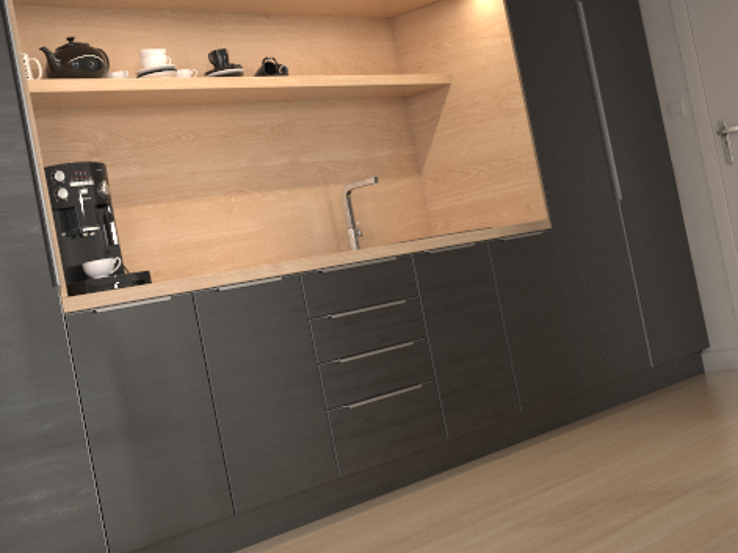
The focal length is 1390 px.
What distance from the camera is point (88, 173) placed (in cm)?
411

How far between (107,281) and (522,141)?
7.98 ft

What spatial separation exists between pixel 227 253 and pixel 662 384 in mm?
2337

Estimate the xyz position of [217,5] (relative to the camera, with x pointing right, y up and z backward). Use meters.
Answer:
(-0.58, 1.03, -5.24)

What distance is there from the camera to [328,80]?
5.41 metres

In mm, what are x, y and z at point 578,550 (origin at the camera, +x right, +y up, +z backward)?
(502, -657, -3389)

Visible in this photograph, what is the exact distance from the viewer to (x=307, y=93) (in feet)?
18.0

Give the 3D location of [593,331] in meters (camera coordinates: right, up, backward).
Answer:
(0.95, -0.23, -5.98)

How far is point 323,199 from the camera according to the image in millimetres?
5676

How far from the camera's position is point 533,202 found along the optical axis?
588 centimetres

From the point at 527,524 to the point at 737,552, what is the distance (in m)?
0.84

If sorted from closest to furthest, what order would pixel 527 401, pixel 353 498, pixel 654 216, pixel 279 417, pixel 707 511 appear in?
pixel 707 511
pixel 279 417
pixel 353 498
pixel 527 401
pixel 654 216

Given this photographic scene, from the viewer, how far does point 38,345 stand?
3735 millimetres

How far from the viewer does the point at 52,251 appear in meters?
3.80

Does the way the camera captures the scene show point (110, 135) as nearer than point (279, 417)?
No

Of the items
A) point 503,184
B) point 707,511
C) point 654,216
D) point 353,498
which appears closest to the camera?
point 707,511

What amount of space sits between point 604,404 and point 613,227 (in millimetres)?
799

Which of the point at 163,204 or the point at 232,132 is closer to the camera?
the point at 163,204

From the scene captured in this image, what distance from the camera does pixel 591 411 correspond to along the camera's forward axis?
19.6 feet

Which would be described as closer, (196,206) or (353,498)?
(353,498)

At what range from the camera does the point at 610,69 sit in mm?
6473

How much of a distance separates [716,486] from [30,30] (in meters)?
2.63

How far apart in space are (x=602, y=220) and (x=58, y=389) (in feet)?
10.2
